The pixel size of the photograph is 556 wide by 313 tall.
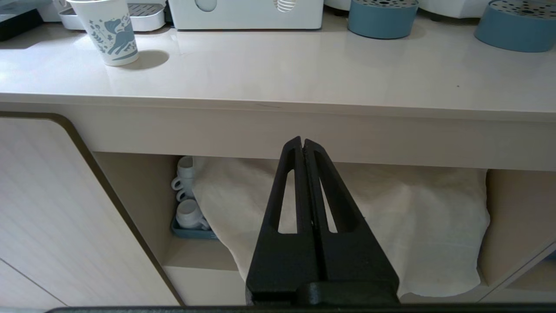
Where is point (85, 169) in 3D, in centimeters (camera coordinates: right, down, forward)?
(-31.6, 2.1, 45.8)

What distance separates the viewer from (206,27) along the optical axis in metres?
0.535

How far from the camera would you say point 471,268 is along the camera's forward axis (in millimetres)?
668

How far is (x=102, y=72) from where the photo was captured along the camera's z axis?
1.367 ft

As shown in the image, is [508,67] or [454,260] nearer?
[508,67]

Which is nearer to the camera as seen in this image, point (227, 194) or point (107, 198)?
point (107, 198)

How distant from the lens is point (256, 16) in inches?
20.58

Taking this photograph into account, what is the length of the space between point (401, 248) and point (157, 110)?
0.590 metres

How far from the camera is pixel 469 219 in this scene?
651 mm

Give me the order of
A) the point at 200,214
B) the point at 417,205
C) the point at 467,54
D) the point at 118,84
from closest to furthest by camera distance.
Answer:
the point at 118,84 → the point at 467,54 → the point at 417,205 → the point at 200,214

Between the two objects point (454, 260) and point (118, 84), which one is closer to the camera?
point (118, 84)

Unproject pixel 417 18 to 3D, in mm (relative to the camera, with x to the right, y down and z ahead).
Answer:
(294, -291, 596)

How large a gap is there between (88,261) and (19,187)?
0.882ft

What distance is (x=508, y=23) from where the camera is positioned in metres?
0.456

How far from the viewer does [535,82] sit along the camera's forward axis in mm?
389

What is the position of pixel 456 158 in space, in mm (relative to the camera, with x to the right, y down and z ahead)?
(255, 2, 401)

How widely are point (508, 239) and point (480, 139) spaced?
1.313 feet

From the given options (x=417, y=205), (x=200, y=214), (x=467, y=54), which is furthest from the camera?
(x=200, y=214)

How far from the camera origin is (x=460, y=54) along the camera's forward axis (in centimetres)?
46.1

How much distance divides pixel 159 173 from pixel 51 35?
34.1 cm

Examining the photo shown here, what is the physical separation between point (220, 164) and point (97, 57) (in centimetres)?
33.5

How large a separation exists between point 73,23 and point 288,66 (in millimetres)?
433

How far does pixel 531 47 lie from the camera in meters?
0.459
